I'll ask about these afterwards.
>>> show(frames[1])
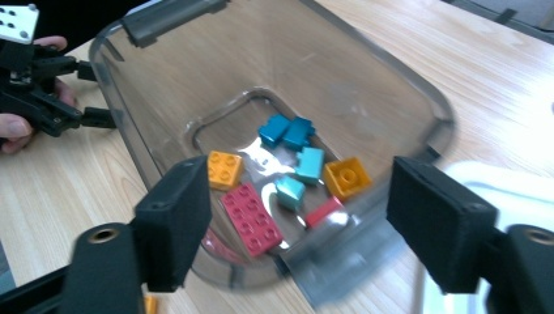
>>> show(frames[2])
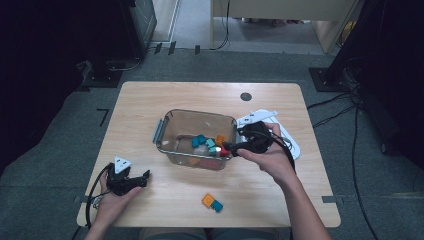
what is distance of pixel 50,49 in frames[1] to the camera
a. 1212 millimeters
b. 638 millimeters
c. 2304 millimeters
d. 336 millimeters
d
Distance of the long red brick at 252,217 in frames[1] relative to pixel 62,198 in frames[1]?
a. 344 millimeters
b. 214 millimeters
b
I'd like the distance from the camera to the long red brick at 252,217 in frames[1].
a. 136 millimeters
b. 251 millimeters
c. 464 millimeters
b
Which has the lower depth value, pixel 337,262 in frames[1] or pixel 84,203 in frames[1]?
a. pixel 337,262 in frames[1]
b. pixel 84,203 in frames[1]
a
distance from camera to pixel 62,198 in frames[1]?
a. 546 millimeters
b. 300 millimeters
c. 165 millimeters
b
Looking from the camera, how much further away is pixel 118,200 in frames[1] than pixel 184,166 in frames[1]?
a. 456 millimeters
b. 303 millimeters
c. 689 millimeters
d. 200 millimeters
d
